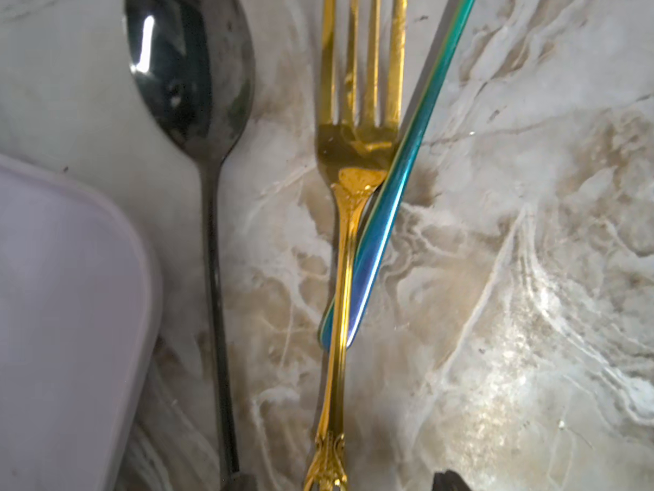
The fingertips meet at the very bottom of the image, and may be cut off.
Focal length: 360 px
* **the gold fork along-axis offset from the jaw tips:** 5.9 cm
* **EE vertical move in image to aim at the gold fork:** up
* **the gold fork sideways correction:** right: 0.2 cm
